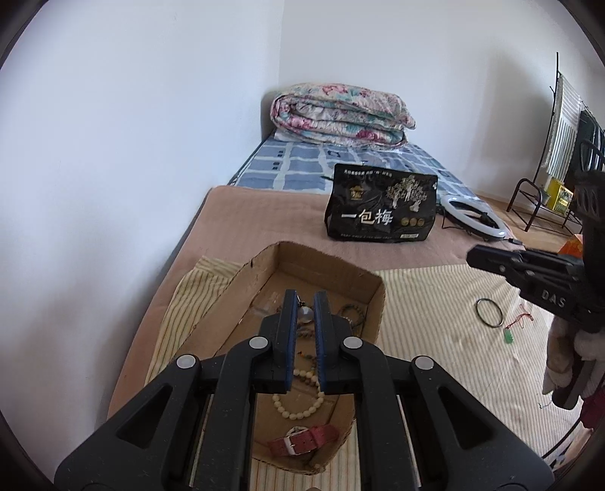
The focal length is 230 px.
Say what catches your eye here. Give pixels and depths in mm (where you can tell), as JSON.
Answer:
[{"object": "green pendant", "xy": [508, 336]}, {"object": "clothes rack", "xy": [567, 151]}, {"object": "folded floral quilt", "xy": [340, 113], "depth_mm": 1017}, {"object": "black snack bag", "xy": [380, 213], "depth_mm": 447}, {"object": "white bead bracelet", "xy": [298, 404]}, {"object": "cardboard box", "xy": [332, 270], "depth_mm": 327}]

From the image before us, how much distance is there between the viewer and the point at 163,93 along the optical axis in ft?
0.908

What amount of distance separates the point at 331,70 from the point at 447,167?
1.185 metres

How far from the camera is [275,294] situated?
12.81 inches

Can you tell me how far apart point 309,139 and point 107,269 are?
104.7 cm

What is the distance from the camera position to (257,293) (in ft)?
1.055

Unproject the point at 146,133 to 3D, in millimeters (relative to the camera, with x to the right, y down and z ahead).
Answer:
(-236, -159, 268)

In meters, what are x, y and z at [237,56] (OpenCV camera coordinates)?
(-0.205, -0.568, 0.540)

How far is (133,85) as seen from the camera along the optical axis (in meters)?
0.201

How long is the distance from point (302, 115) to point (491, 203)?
1833mm

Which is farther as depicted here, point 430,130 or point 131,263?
point 430,130

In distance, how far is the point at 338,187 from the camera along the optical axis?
0.420 m

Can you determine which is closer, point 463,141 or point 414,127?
point 414,127

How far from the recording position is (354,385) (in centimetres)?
6.5

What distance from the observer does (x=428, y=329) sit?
298mm

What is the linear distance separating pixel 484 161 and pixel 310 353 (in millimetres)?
2171

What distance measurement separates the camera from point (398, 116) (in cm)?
96.6

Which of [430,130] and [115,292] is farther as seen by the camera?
[430,130]
